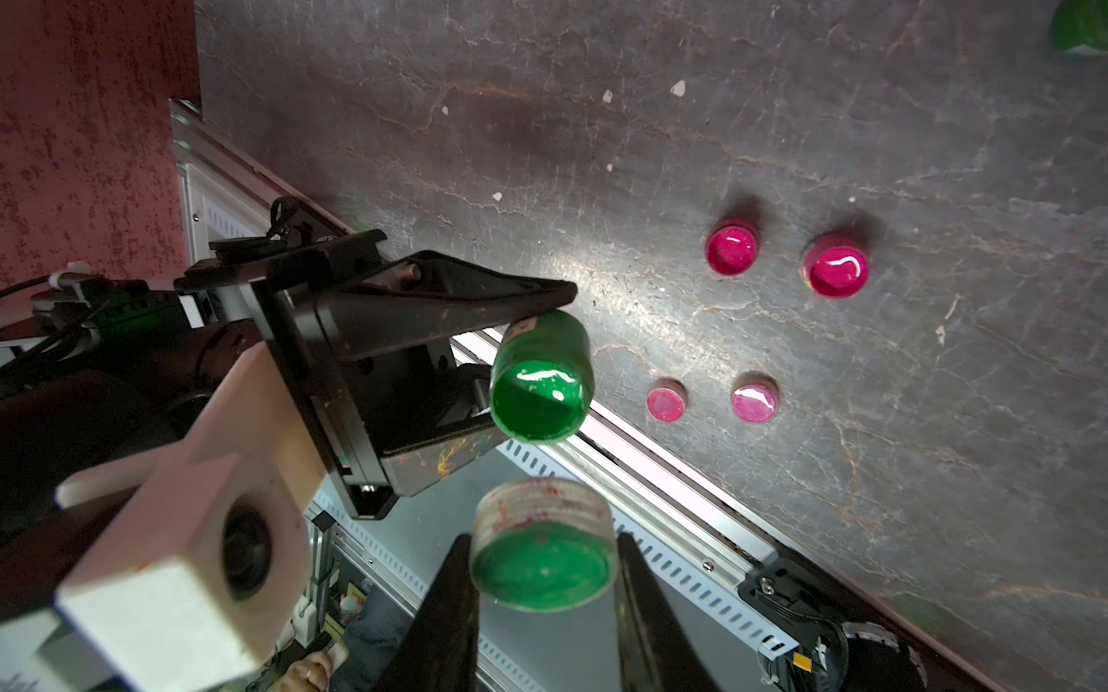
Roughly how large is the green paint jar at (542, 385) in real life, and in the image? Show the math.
Actual size ≈ 3.8 cm
Edges: (542, 314), (542, 442)
Size in pixels = 442 - 314 = 128 px
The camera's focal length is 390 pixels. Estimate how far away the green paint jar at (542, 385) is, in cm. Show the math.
Distance from the camera = focal length × actual size / size in pixels = 390 × 3.8 / 128 = 11.6 cm
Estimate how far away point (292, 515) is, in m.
0.098
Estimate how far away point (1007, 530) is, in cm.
26.4
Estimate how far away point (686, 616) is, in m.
0.412
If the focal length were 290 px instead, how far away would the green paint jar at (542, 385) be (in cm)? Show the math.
Distance from the camera = focal length × actual size / size in pixels = 290 × 3.8 / 128 = 8.6 cm
